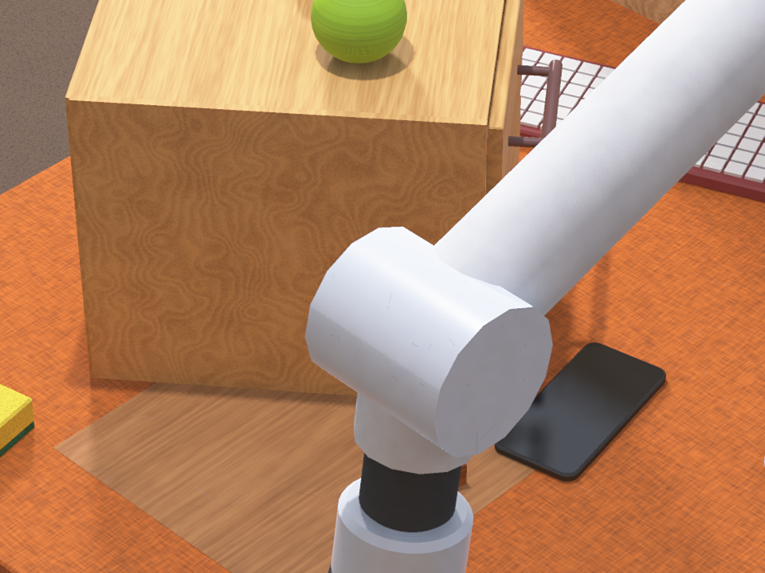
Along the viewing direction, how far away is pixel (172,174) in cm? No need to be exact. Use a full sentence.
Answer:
In camera coordinates, pixel (172,174) has a depth of 213 centimetres.
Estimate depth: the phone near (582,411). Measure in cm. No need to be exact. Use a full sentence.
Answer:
In this image, the depth of the phone near (582,411) is roughly 222 centimetres.
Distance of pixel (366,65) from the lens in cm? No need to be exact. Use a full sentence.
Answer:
Along the camera's viewing axis, pixel (366,65) is 213 centimetres out.
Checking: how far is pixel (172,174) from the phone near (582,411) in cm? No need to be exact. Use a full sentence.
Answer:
The phone near (582,411) lies at a distance from pixel (172,174) of about 37 centimetres.
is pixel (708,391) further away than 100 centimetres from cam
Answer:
yes
